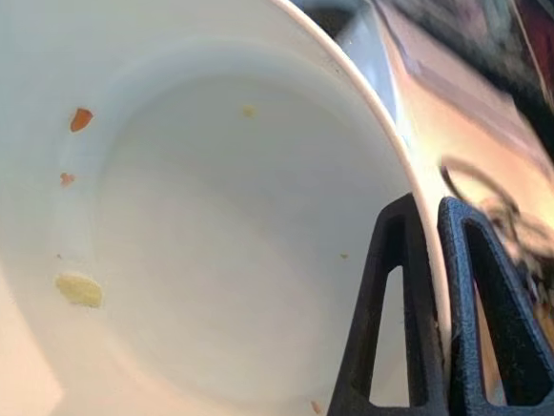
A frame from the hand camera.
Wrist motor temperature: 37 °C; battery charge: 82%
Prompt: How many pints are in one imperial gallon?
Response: Eight pints

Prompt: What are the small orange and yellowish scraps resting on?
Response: The inside of a white container

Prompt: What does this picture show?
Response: A close view down into a nearly empty white container with a few orange and yellowish scraps inside, with dark gripper fingers on either side of its rim.

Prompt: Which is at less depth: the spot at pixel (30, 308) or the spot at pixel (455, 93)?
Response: the spot at pixel (30, 308)

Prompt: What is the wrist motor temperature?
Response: The wrist motor temperature is 37 °C.

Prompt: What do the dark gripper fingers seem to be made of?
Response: Plastic or rubber

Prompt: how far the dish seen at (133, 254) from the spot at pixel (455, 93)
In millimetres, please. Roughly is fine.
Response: ~888 mm

